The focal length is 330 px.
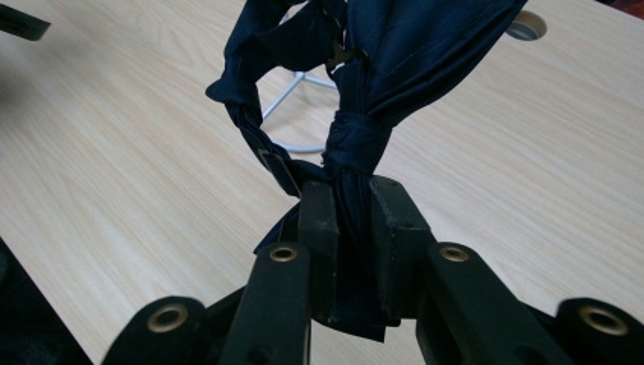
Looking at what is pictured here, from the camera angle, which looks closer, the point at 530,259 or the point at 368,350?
the point at 368,350

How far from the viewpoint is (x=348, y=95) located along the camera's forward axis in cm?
9.8

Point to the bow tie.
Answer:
[357,143]

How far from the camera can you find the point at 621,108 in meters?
0.32

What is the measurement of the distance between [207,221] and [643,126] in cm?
41.2

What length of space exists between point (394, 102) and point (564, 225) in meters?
0.26

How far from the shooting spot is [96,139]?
0.33 m

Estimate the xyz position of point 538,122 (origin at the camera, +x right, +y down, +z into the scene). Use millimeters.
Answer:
(209, -58, 316)

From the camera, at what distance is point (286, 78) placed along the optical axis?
35.1 centimetres

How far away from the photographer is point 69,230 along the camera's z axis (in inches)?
11.44

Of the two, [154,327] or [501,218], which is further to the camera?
[501,218]

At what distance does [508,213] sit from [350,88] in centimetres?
24.3

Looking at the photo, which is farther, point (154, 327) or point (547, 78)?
point (547, 78)

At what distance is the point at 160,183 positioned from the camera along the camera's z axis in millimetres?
307

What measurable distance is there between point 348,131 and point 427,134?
239mm

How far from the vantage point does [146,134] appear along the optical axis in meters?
0.33

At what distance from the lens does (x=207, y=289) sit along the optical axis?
26.3cm

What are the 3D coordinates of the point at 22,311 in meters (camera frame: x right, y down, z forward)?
(-0.245, 0.106, 0.269)
